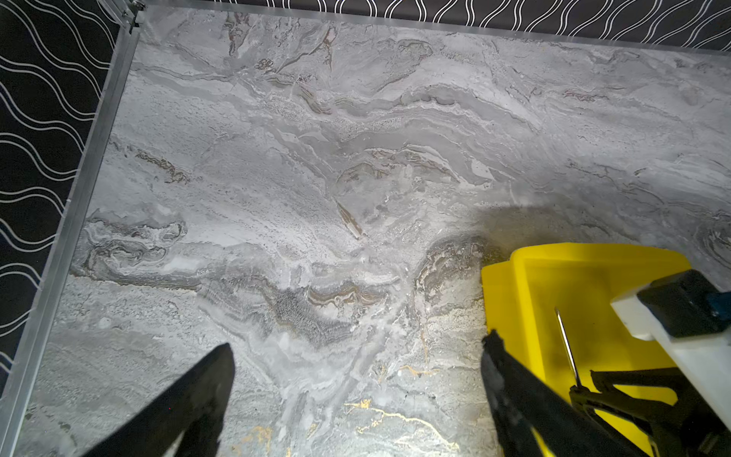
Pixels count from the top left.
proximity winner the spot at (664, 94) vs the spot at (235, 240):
the spot at (235, 240)
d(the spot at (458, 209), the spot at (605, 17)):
0.398 meters
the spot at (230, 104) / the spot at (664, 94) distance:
0.642 meters
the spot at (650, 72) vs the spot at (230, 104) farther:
the spot at (650, 72)
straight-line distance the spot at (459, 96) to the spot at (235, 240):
0.349 meters
